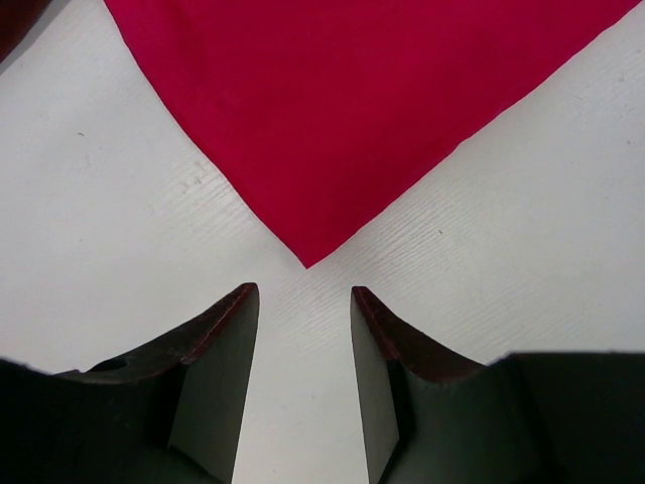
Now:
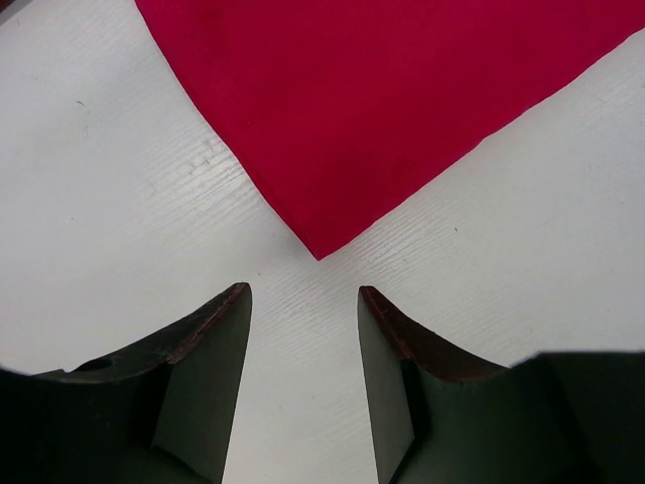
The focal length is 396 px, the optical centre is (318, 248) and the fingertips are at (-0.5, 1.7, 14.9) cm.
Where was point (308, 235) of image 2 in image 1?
[296, 246]
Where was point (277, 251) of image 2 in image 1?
[270, 261]
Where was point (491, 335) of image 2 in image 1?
[483, 332]
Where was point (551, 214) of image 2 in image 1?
[536, 212]
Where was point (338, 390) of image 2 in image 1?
[335, 390]
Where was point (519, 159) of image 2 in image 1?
[499, 160]
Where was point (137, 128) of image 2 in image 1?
[133, 154]
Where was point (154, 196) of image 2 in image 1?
[153, 215]
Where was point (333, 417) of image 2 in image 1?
[332, 417]
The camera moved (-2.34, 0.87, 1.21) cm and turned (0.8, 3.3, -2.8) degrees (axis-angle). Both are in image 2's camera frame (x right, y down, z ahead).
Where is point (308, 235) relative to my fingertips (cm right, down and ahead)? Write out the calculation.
Match in image 1: (296, 246)
Lens distortion: small
Without the rotation = (296, 246) rotated by (-0.8, -3.3, 2.8) degrees = (273, 250)
Parallax in x = 273 - 308 = -35 px
Pixels from centre = 273 - 318 = -45 px
Depth = (focal length × move right - pixels from centre × move ahead) / parallax = (396 × (-2.34) - (-45) × 1.21) / (-35) = (-926.64 - (-54.45)) / (-35) = -872.19 / (-35) = 24.9 cm
Right of the camera = (x - centre x) × depth / focal length = (308 - 318) × 24.9 / 396 = -0.6 cm
Down from the camera = (y - centre y) × depth / focal length = (235 - 248) × 24.9 / 396 = -0.8 cm
From the fingertips = (right, down, depth) - fingertips = (-0.6, -0.8, 24.9) - (-0.5, 1.7, 14.9) = (-0.1, -2.5, 10.0) cm
Between the fingers? no
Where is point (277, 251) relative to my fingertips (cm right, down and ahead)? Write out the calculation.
Match in image 1: (270, 261)
Lens distortion: small
Without the rotation = (270, 261) rotated by (-0.8, -3.3, 2.8) degrees = (246, 264)
Parallax in x = 246 - 277 = -31 px
Pixels from centre = 246 - 318 = -72 px
Depth = (focal length × move right - pixels from centre × move ahead) / parallax = (396 × (-2.34) - (-72) × 1.21) / (-31) = (-926.64 - (-87.12)) / (-31) = -839.52 / (-31) = 27.1 cm
Right of the camera = (x - centre x) × depth / focal length = (277 - 318) × 27.1 / 396 = -2.8 cm
Down from the camera = (y - centre y) × depth / focal length = (251 - 248) × 27.1 / 396 = 0.2 cm
From the fingertips = (right, down, depth) - fingertips = (-2.8, 0.2, 27.1) - (-0.5, 1.7, 14.9) = (-2.3, -1.5, 12.2) cm
Between the fingers? no
